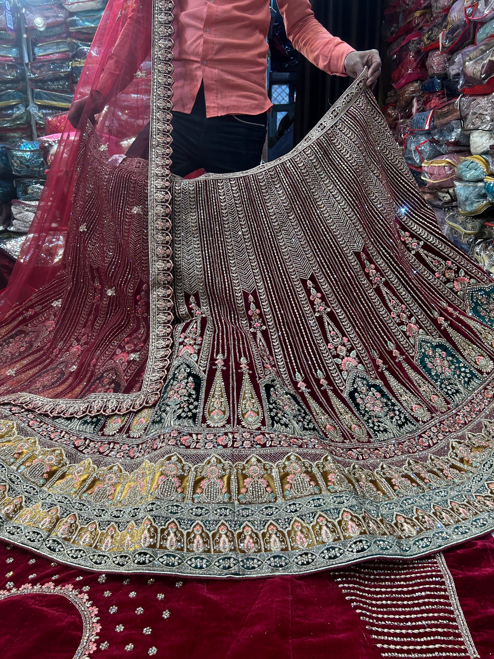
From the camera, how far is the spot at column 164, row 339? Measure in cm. 157.2 centimeters
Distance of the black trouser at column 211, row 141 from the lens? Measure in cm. 172.5 centimeters
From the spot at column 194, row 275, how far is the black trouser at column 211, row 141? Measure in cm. 43.5 centimeters
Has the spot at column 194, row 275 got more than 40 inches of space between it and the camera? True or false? True
